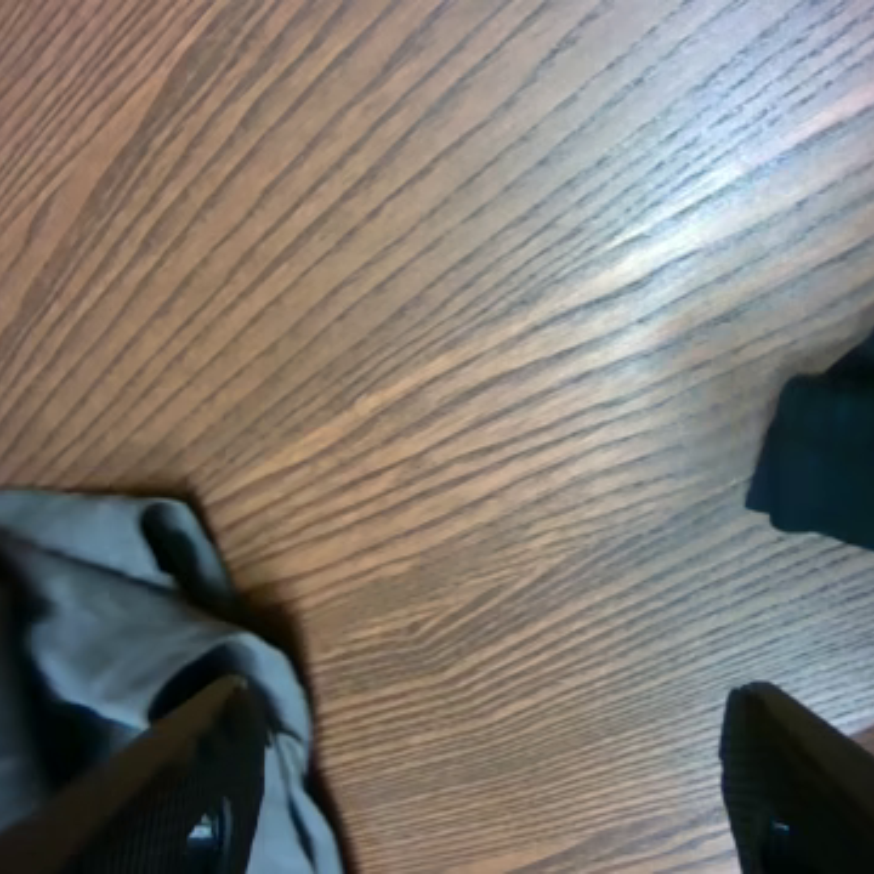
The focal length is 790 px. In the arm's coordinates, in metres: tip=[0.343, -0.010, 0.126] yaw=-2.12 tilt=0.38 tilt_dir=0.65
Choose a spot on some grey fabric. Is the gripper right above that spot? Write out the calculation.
Grey fabric: pixel (91, 557)
Where the gripper would land: (665, 428)
Error right in the picture ≈ -0.221 m
Error up in the picture ≈ -0.078 m
Picture right, in the arm's axes = (cos(yaw), sin(yaw)) = (cos(-2.12), sin(-2.12)) = (-0.522, -0.853)
Picture up, in the arm's axes = (-sin(yaw), cos(yaw)) = (0.853, -0.522)
Move = error right × picture right + error up × picture up = -0.221 × (-0.522, -0.853) + (-0.078) × (0.853, -0.522) = (0.049, 0.229) m
Goal = tip + move = (0.343, -0.010) + (0.049, 0.229) = (0.392, 0.219) m
Distance to move = √(0.049² + 0.229²) = 0.234 m
Lined up (within 0.02 m)? 0.234 ≥ 0.02, so no
